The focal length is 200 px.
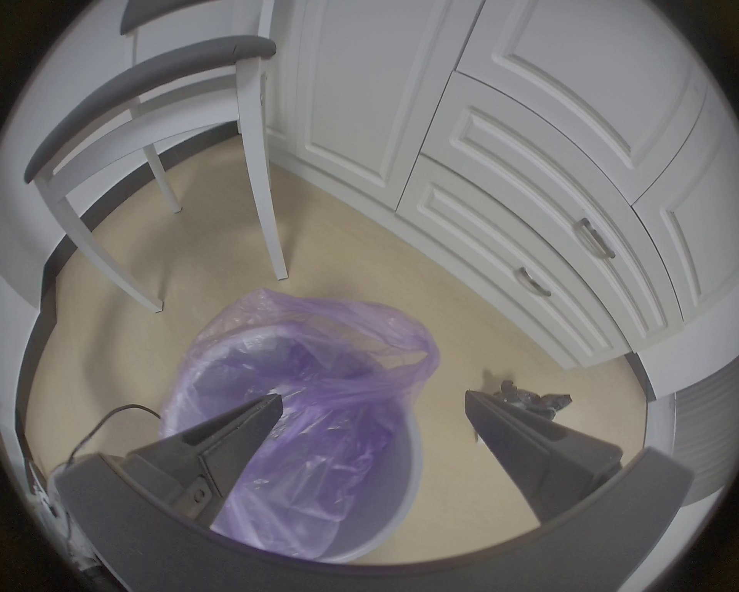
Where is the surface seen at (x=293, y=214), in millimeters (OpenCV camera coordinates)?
(-230, -249, 558)

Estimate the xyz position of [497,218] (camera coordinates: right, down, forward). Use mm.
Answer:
(280, -170, 372)

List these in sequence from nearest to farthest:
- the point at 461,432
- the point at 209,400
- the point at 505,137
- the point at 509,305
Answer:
the point at 209,400, the point at 505,137, the point at 461,432, the point at 509,305

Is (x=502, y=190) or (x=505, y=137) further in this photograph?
(x=502, y=190)

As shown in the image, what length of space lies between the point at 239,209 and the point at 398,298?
558 mm

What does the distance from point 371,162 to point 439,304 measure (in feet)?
1.354

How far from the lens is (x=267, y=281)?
44.7 centimetres

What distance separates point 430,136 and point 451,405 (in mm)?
581

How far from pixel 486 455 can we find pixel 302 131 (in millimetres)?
1008

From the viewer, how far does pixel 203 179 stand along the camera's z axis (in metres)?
0.562

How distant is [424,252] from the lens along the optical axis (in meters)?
0.577

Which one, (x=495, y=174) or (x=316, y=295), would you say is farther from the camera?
(x=316, y=295)

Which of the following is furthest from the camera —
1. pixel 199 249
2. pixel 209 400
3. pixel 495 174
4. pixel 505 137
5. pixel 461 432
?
pixel 199 249

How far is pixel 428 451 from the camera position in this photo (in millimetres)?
346

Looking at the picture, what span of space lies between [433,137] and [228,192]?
25.83 inches

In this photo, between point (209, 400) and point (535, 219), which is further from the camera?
point (535, 219)

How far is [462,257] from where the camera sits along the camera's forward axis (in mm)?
502

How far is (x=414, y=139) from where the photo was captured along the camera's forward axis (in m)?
0.353

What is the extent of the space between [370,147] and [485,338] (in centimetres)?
58.7

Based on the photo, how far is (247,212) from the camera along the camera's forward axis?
529 mm

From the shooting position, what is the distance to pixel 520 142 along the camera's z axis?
24.0 centimetres

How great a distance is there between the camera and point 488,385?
441 mm

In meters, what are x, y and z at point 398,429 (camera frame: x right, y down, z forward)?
(0.027, 0.123, 0.164)
